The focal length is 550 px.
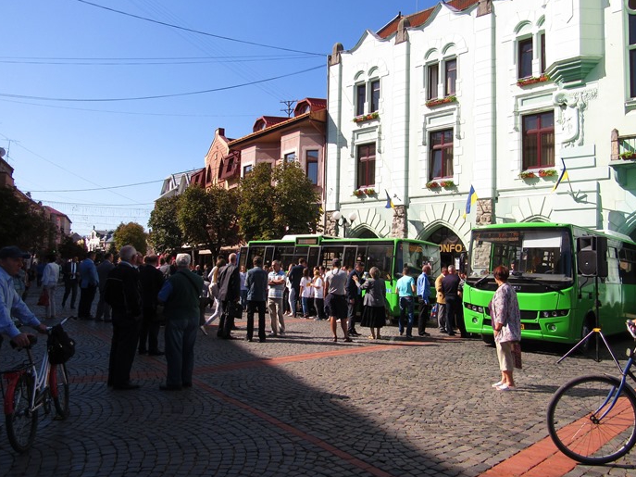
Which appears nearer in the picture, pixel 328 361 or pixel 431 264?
pixel 328 361

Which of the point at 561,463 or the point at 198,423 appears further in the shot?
the point at 198,423

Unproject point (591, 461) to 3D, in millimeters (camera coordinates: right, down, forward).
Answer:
(2426, 1980, 4863)

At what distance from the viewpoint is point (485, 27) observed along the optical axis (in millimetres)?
23660

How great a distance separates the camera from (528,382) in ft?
27.7

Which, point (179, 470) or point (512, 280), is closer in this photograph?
point (179, 470)

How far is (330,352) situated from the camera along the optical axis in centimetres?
1125

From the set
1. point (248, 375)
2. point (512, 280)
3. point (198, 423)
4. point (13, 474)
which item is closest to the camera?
point (13, 474)

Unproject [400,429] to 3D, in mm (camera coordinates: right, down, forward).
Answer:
(875, 2018, 5857)

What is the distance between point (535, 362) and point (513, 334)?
3.05 meters

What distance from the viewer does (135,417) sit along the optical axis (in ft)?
20.7

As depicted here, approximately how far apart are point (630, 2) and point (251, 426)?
20.0m

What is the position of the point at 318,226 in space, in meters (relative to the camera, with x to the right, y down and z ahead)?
(0.06, -0.66, 30.02)

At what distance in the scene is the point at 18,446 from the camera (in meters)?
4.88

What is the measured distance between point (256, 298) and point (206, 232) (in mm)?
23386

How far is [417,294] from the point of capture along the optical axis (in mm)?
15556

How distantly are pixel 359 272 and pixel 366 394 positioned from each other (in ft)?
26.4

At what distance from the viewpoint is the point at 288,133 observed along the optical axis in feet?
108

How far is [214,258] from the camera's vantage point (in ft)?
128

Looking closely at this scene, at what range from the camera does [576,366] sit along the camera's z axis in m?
9.95

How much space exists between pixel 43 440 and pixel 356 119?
25.2 metres

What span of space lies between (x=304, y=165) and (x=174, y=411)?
84.3 feet

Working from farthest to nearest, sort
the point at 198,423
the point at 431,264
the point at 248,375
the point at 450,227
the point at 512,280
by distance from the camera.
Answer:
the point at 450,227 > the point at 431,264 > the point at 512,280 > the point at 248,375 > the point at 198,423
